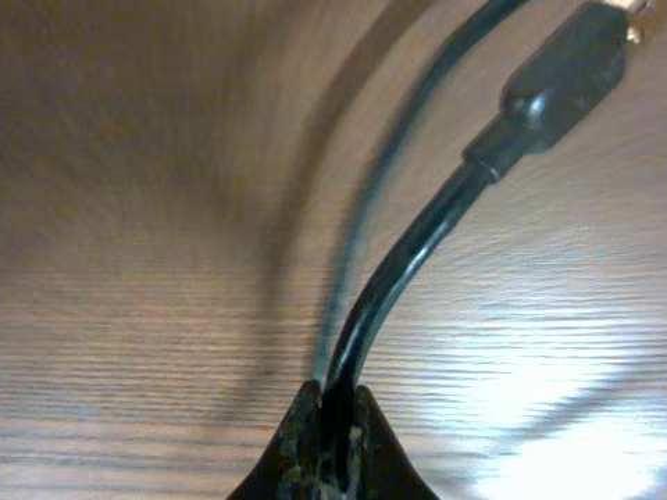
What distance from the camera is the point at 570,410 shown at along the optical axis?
0.146 m

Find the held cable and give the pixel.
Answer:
(395, 284)

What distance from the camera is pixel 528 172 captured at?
127 millimetres

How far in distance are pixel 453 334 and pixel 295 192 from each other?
65 millimetres

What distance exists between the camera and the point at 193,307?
13.9 centimetres

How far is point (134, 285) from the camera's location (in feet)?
0.452

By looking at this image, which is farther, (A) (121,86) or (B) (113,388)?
(B) (113,388)

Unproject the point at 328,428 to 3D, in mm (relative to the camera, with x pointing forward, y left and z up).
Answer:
(74, 1, -29)

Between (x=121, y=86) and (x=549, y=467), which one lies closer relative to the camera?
(x=121, y=86)

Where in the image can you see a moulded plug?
(564, 77)

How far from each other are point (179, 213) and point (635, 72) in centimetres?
13.2

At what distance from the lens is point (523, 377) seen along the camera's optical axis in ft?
0.468

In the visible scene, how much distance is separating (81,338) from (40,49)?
0.278ft

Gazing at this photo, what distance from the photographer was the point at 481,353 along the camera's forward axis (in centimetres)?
14.1

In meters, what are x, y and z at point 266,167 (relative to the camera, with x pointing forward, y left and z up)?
(0.128, 0.019, 0.023)

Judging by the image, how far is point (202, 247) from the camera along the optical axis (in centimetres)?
13.4

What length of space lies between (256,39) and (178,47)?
21 millimetres

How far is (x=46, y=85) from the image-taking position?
0.123 metres
